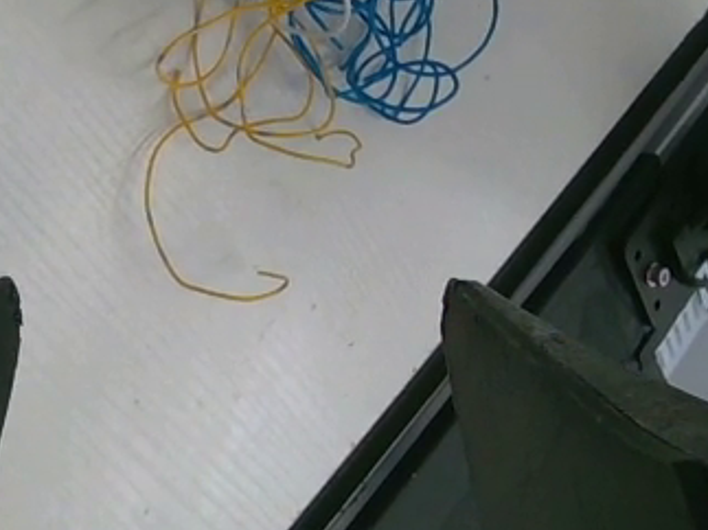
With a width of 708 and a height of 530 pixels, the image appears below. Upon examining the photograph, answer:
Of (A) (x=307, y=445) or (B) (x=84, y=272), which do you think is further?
(A) (x=307, y=445)

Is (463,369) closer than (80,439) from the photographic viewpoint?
Yes

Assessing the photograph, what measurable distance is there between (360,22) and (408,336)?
0.141m

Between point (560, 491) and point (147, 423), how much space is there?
230 millimetres

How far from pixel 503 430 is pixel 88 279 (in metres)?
0.193

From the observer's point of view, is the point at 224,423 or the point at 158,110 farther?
the point at 224,423

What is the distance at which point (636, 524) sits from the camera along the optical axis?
0.278ft

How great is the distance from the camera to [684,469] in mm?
77

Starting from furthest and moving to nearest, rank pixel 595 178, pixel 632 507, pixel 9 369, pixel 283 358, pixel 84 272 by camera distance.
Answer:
pixel 595 178
pixel 283 358
pixel 84 272
pixel 9 369
pixel 632 507

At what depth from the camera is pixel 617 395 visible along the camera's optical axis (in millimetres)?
99

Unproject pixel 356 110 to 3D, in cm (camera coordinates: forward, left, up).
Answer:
(34.8, 0.0, 6.2)

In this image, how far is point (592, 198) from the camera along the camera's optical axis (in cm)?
47.2

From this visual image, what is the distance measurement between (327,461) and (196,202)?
0.447ft

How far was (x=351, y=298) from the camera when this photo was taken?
36.7cm

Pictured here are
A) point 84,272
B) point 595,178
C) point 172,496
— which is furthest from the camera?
point 595,178

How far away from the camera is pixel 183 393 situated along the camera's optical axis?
0.318 m

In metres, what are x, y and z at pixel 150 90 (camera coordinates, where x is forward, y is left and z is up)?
(0.283, 0.069, 0.059)

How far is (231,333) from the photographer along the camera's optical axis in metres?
0.328

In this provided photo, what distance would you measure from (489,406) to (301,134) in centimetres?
21.6

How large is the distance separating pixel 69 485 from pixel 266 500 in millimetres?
92

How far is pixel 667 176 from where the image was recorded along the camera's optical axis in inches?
19.71

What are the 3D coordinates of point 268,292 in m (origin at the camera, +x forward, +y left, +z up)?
(0.335, 0.034, -0.010)

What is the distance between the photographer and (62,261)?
27.4 cm
